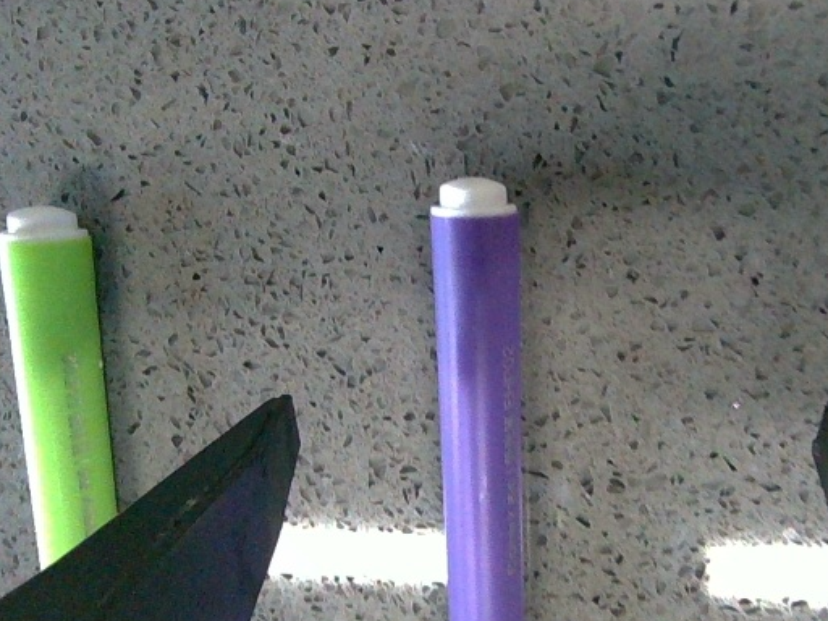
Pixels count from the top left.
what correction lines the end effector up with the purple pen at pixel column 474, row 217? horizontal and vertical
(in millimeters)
Left by 11mm, up by 24mm.
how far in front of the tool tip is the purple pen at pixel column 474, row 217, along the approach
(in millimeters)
26mm.
